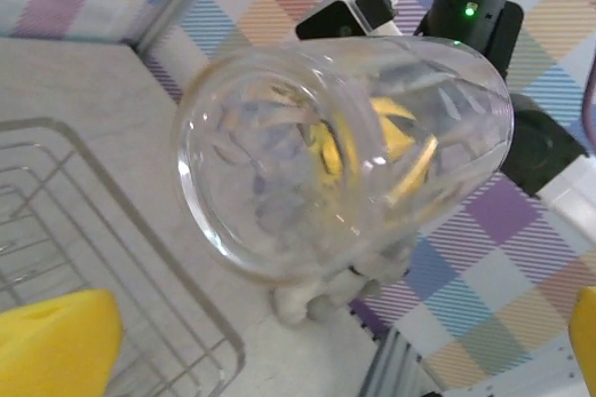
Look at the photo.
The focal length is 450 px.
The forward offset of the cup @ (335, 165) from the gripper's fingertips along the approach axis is 2.3 cm.
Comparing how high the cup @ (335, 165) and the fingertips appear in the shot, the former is higher.
